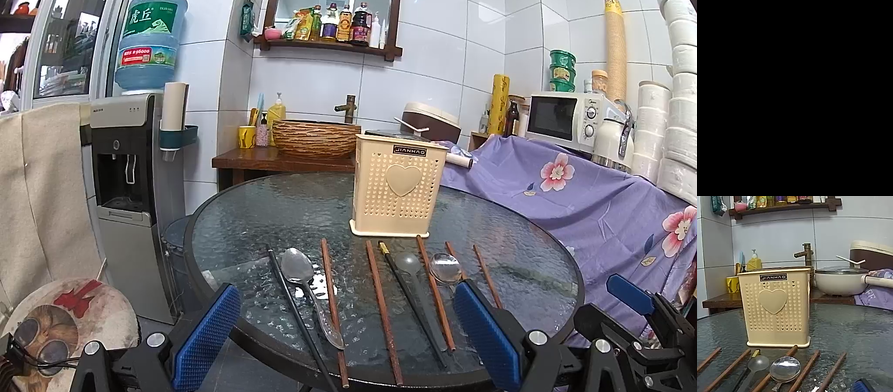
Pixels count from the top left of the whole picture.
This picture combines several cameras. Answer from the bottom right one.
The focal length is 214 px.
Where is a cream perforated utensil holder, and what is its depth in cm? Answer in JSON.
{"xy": [777, 310], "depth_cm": 42.4}
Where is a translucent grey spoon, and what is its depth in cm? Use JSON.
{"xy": [758, 363], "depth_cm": 35.1}
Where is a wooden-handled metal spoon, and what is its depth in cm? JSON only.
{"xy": [784, 370], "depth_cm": 31.3}
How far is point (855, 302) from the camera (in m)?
0.932
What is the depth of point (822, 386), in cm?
28.3
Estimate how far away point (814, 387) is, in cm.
28.9
